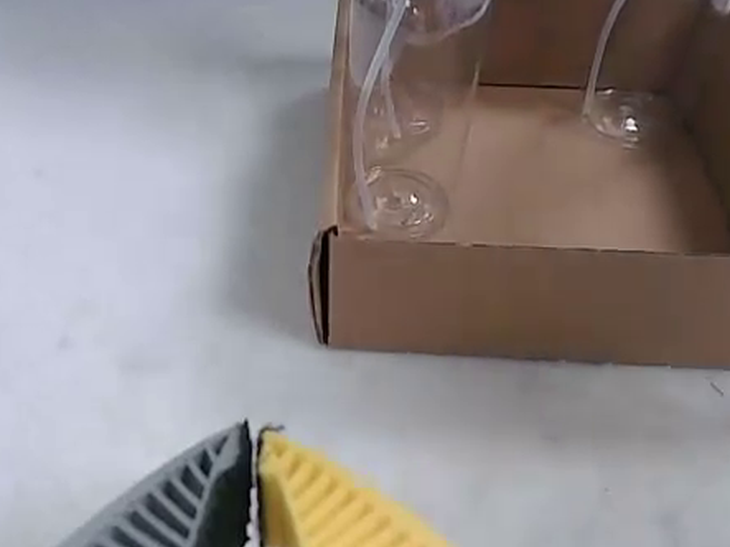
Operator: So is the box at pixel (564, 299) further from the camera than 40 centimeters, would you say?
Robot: no
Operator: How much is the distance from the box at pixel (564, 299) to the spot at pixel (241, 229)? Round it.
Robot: 15 centimeters
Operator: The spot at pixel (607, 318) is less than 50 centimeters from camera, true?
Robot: yes
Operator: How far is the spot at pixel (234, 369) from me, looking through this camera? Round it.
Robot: 28 centimeters
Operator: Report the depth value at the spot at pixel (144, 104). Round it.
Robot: 39 centimeters
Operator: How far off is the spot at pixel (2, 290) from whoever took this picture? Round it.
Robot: 31 centimeters
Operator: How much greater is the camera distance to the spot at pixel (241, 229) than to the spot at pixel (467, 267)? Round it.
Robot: 8 centimeters
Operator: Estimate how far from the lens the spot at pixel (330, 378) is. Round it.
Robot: 28 centimeters
